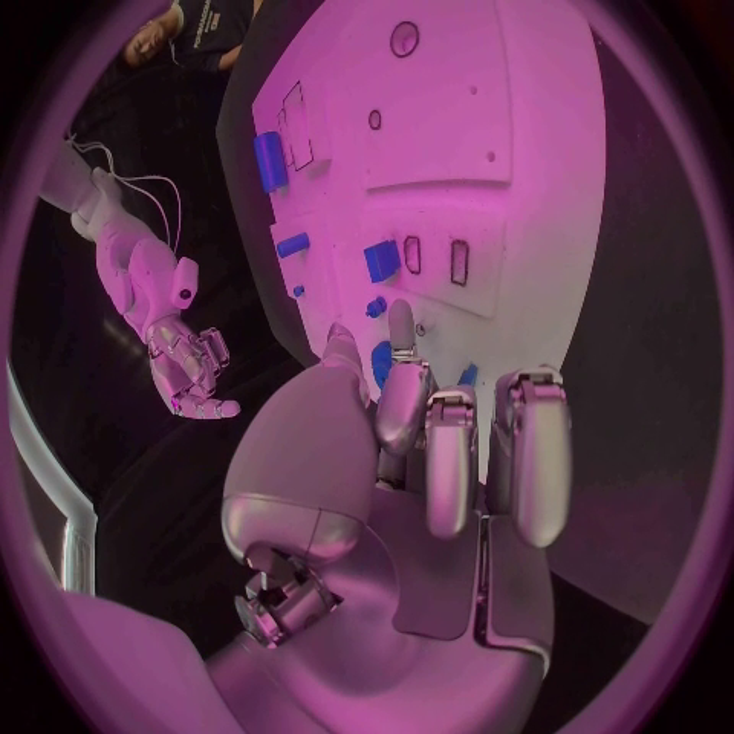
1. What's the camera's distance to the spot at (280, 184)?
0.193 m.
2. What depth does the camera see the spot at (366, 199) at?
0.149 m.
3. distance camera the spot at (462, 335)
0.153 m.
4. Judging from the image, how far is the spot at (514, 343) from the spot at (479, 224)?
0.069 m.
5. The spot at (514, 343) further away than the spot at (479, 224)? Reply YES or NO.
YES.
